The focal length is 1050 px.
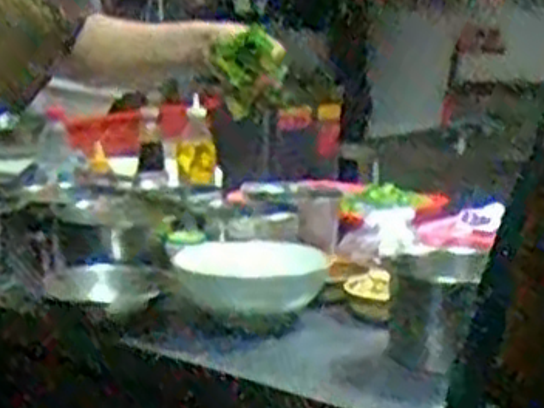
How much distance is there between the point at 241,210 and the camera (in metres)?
1.538

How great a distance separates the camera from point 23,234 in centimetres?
158.1

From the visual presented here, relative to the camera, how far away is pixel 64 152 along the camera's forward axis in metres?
1.950

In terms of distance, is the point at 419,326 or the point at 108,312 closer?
the point at 419,326

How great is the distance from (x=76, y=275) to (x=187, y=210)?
8.29 inches

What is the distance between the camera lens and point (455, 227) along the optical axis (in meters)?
1.551

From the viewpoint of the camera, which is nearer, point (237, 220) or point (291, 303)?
point (291, 303)

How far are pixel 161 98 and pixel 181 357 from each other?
0.681 m

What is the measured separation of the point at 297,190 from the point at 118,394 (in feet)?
1.777

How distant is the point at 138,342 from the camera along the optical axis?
50.49 inches

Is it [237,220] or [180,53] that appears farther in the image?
[180,53]

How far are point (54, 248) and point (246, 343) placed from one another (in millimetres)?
374

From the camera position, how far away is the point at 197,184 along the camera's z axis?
1.740 metres

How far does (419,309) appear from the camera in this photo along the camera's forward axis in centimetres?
118.2

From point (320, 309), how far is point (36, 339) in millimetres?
356

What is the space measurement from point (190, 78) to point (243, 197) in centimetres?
33.1

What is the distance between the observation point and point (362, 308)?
1318 millimetres

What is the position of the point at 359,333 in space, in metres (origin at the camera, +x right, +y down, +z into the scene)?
(0.104, 0.153, 1.258)

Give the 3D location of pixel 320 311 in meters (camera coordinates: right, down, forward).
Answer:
(0.061, 0.135, 1.323)

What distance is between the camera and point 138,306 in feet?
4.356

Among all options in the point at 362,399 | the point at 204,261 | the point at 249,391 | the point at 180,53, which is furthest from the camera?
the point at 180,53

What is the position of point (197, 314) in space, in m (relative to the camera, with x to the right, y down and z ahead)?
(-0.094, 0.138, 1.313)

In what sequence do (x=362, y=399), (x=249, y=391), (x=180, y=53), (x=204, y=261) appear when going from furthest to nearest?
(x=180, y=53)
(x=204, y=261)
(x=249, y=391)
(x=362, y=399)
